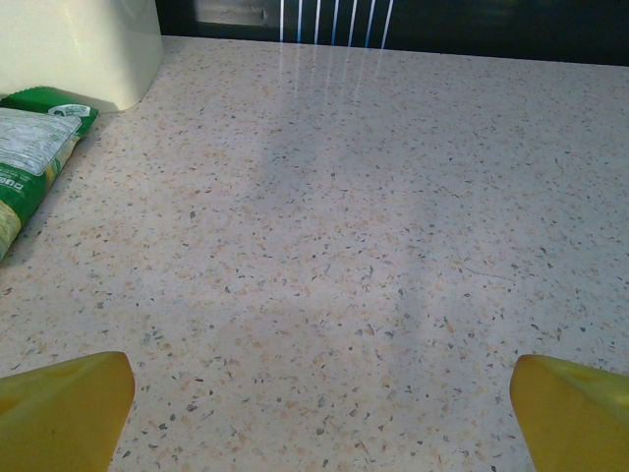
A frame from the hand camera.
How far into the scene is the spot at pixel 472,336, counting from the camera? 18.7 centimetres.
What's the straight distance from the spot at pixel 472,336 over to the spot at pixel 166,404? 14.3 centimetres.
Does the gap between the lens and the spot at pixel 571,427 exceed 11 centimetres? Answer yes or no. No.
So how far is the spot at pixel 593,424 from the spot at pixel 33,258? 23.4 centimetres.
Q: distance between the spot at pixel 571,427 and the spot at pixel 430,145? 24.5 centimetres.
